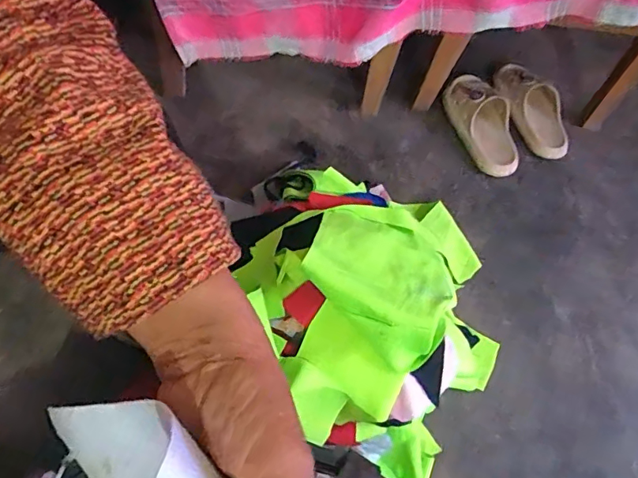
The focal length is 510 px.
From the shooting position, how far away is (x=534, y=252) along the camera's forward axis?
0.839m

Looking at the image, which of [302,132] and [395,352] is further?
[302,132]

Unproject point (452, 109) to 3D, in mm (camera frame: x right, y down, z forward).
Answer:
(246, -240, 949)

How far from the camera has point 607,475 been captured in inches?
26.68

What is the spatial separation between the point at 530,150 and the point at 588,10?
1.141 feet

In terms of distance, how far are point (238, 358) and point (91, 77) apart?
0.150 metres

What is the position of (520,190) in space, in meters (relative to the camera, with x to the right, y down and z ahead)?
(0.354, -0.085, 0.901)

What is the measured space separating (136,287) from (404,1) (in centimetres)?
56.6

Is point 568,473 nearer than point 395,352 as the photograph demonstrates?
No

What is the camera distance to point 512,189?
0.903m

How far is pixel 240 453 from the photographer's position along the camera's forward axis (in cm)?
18.9

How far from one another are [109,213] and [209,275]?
0.051m

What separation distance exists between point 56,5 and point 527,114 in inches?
35.06

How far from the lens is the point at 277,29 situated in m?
0.745

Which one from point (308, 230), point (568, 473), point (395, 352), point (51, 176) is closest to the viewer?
point (51, 176)

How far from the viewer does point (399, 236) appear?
1.999 ft

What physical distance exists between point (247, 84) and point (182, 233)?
75.1 centimetres

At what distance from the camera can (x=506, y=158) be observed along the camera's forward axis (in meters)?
0.917

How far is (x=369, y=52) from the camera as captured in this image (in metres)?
0.701

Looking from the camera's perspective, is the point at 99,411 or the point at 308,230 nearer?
the point at 99,411

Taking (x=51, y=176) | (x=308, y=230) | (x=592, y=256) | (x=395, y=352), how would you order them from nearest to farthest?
(x=51, y=176) → (x=395, y=352) → (x=308, y=230) → (x=592, y=256)

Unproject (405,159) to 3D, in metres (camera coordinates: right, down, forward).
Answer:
(0.153, -0.140, 0.907)

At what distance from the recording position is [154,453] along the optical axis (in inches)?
8.72
